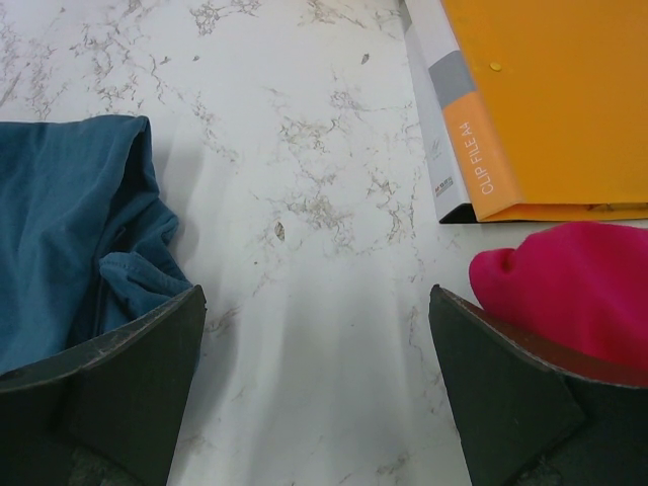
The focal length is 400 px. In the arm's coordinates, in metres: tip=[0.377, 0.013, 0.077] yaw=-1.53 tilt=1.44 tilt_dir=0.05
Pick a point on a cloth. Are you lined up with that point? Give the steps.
Cloth: at (88, 228)
Going straight down, the gripper lands at: (323, 351)
Gap right in the picture ≈ -0.110 m
Gap up in the picture ≈ 0.046 m
Picture right, in the arm's axes = (cos(yaw), sin(yaw)) = (cos(-1.53), sin(-1.53)) = (0.041, -0.999)
Picture up, in the arm's axes = (-sin(yaw), cos(yaw)) = (0.999, 0.041)
Move = gap right × picture right + gap up × picture up = -0.110 × (0.041, -0.999) + 0.046 × (0.999, 0.041) = (0.041, 0.112) m
Target = tip + move = (0.377, 0.013) + (0.041, 0.112) = (0.418, 0.125) m
Distance to move = √(0.041² + 0.112²) = 0.119 m
Lined up (within 0.02 m)? 0.119 ≥ 0.02, so no
